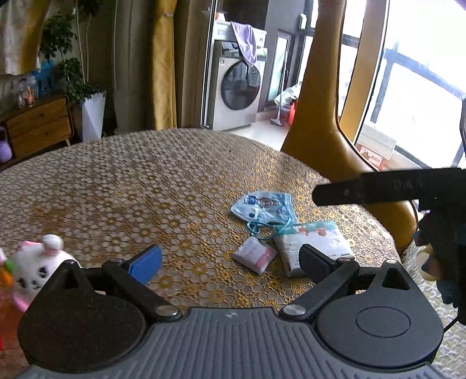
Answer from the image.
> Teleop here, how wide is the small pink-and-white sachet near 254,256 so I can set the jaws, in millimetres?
approx. 47 millimetres
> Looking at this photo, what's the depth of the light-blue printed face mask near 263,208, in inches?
approx. 14.9 inches
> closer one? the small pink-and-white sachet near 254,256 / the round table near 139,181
the small pink-and-white sachet
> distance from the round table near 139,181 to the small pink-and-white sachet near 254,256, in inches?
approx. 10.5 inches
